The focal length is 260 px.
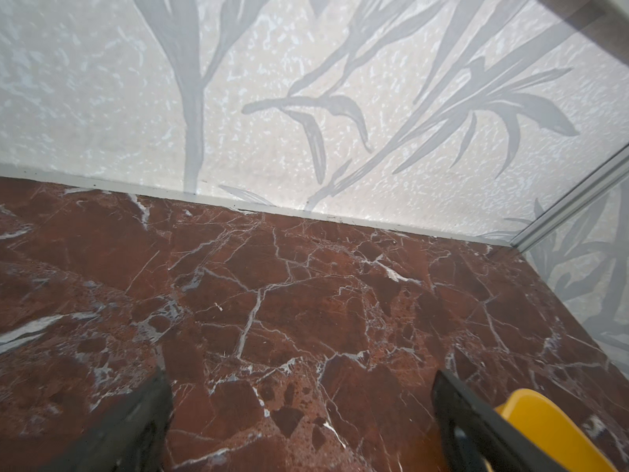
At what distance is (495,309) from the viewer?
489mm

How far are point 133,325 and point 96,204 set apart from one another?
16.4cm

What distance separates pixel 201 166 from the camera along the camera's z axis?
388 millimetres

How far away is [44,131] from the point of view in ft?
1.007

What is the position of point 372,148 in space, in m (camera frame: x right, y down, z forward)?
(0.093, -0.134, 0.440)

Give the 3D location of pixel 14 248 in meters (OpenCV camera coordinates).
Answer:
(-0.302, 0.012, 0.249)

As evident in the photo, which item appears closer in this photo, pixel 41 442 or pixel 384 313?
pixel 41 442

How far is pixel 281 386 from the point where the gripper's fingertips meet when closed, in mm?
198

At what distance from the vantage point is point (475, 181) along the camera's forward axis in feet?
1.814

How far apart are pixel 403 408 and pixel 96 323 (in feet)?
1.074

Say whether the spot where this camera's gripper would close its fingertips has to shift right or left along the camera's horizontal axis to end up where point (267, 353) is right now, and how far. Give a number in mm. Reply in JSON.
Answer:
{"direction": "left", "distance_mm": 46}

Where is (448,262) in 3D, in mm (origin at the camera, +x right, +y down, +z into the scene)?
(259, 47, 531)

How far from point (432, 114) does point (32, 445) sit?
55.4 cm

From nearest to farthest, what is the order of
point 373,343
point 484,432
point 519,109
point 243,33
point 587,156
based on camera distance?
1. point 484,432
2. point 243,33
3. point 373,343
4. point 519,109
5. point 587,156

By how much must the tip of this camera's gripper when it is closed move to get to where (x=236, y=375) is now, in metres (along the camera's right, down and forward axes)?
(-0.071, 0.078, 0.163)

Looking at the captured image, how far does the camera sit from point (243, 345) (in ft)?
0.913

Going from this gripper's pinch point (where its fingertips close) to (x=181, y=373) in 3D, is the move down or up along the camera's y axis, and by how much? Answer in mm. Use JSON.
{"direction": "down", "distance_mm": 69}

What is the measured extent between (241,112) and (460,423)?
36.8 cm

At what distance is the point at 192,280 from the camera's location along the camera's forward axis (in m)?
0.301

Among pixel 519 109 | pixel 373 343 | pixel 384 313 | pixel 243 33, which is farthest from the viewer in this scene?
pixel 519 109

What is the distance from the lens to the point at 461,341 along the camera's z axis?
40.7 cm

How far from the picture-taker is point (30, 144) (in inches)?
12.30

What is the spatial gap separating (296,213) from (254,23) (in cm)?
25.7

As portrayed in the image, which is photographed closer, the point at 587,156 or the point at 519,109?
the point at 519,109

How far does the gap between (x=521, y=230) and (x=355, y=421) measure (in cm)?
69.5

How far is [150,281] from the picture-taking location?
0.925 feet

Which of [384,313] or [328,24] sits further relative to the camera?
[384,313]
